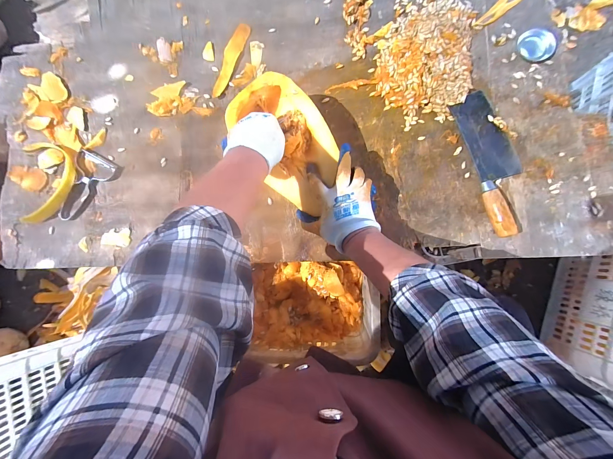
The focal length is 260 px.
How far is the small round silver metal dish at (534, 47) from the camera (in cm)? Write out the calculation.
Edge pixels: (516, 45), (557, 45)
Physical span ~ 7.7 cm
Span in the image = 557 - 516 = 41 px
Depth = focal length * physical span / span in the image = 260 * 7.7 / 41 = 48.8 cm
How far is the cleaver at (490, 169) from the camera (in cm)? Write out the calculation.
Edge pixels: (469, 93), (519, 232)
Physical span ~ 26.6 cm
Span in the image = sqrt((519 - 469)**2 + (232 - 93)**2) = 148 px
Depth = focal length * physical span / span in the image = 260 * 26.6 / 148 = 46.7 cm
